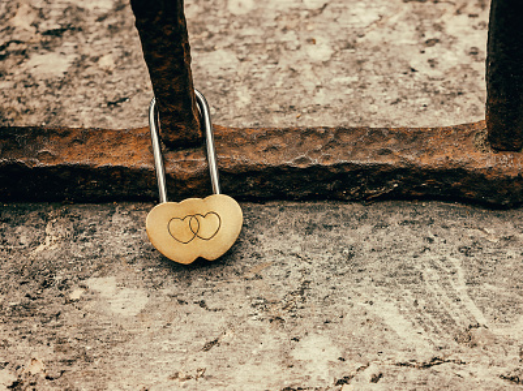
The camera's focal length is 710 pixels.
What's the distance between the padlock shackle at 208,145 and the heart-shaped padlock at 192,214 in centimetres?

A straight line from the padlock shackle at 208,145 to the heart-shaped padlock at 192,214 would be 4.1 centimetres long.

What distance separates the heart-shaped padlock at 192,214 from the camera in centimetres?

From the viewpoint of this photo, the heart-shaped padlock at 192,214 is 36.9 centimetres away.

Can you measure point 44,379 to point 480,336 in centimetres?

Point 44,379 and point 480,336 are 21.8 centimetres apart.

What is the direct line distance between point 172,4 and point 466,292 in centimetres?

Measured in 3D, the distance from point 172,4 to point 466,292 is 20.7 centimetres.

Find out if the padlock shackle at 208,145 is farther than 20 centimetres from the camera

Yep.

